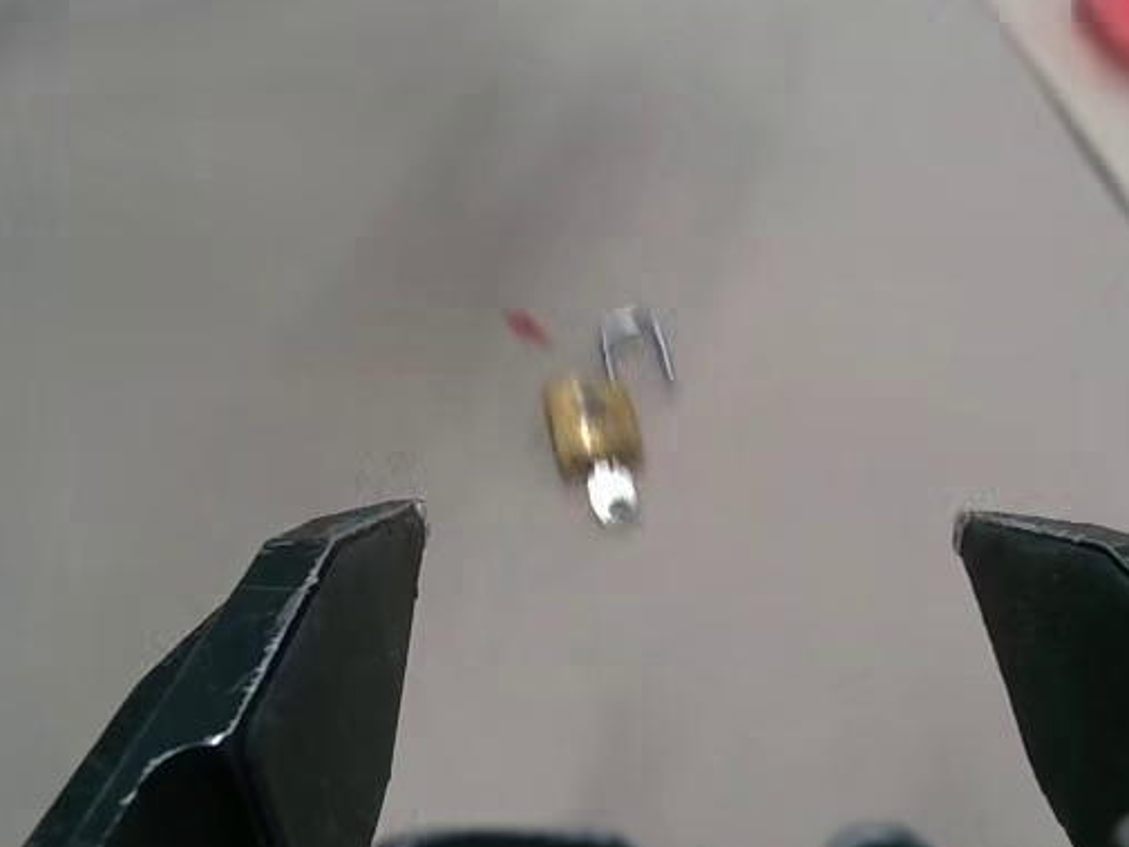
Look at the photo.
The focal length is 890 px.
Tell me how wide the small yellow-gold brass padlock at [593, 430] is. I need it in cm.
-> 2.5 cm.
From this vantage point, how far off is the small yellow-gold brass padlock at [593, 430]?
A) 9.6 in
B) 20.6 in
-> A)
